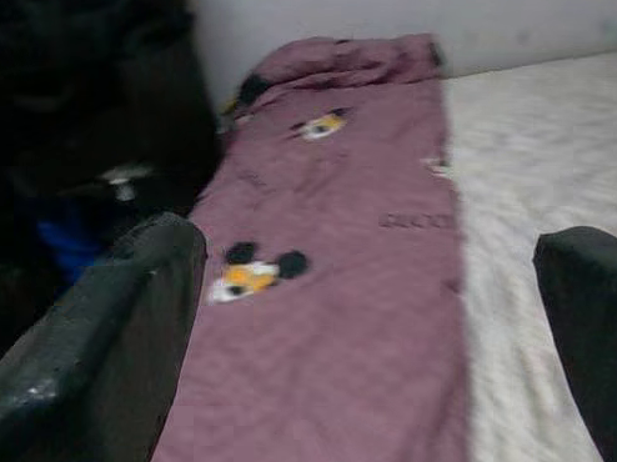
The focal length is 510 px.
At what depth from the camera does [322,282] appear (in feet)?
2.06

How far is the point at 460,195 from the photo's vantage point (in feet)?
2.50

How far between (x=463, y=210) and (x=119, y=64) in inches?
26.98

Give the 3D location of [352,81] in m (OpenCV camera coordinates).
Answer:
(0.103, -0.346, 1.174)

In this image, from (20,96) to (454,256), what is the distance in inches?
33.65

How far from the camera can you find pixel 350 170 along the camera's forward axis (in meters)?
0.85

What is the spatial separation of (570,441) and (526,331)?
0.13m

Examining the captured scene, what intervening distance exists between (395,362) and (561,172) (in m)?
0.45

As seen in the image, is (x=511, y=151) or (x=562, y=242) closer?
(x=562, y=242)

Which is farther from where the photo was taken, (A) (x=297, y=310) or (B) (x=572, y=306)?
(A) (x=297, y=310)

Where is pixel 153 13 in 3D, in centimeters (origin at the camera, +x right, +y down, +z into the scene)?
(-28.4, -39.9, 94.0)

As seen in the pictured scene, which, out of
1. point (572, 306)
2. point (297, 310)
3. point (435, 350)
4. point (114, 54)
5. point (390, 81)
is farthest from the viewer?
point (390, 81)

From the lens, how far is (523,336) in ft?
1.67

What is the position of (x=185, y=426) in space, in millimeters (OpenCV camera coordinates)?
(-116, 186, 494)

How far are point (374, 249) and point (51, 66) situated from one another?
2.254 feet

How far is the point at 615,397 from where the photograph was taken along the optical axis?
0.07m

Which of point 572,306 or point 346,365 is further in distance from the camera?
point 346,365

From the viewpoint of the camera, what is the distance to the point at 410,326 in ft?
1.74

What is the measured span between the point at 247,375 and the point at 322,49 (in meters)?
0.88

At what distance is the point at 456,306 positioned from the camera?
54.6 centimetres

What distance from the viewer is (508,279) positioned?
1.918ft

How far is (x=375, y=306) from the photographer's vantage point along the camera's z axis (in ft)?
1.87

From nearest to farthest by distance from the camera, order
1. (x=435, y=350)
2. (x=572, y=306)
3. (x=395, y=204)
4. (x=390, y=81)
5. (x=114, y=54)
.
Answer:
(x=572, y=306)
(x=435, y=350)
(x=395, y=204)
(x=114, y=54)
(x=390, y=81)
